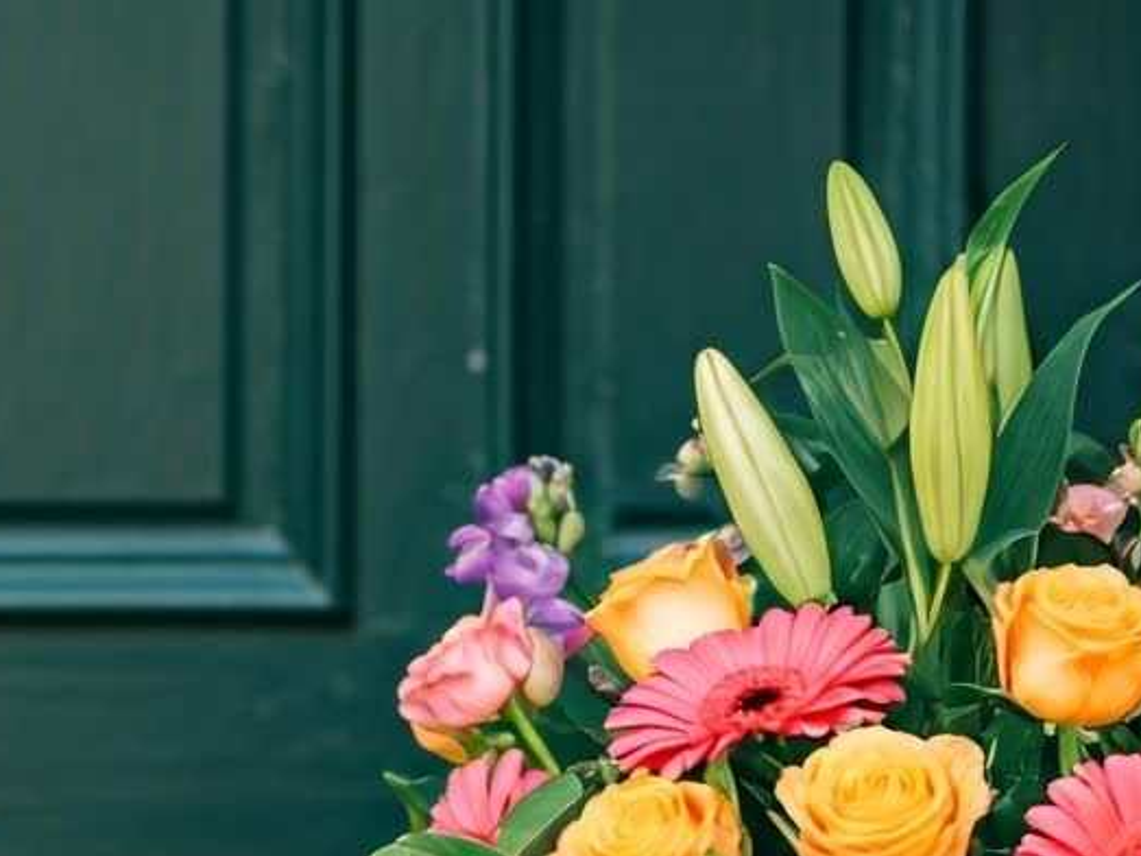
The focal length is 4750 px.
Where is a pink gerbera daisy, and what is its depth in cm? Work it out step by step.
Position in the image: (758, 686)
Endpoints: (607, 730), (895, 647)
Size in pixels = √((895 - 607)² + (730 - 647)²) = 300 px
Real size ≈ 9.4 cm
Distance from the camera = focal length × real size / size in pixels = 4750 × 9.4 / 300 = 148.8 cm
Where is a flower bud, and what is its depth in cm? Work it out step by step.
Position in the image: (952, 422)
Endpoints: (947, 564), (952, 263)
Size in pixels = √((952 - 947)² + (564 - 263)²) = 301 px
Real size ≈ 9.4 cm
Distance from the camera = focal length × real size / size in pixels = 4750 × 9.4 / 301 = 148.3 cm
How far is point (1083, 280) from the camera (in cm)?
192.8
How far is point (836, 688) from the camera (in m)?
1.47
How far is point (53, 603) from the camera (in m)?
1.97
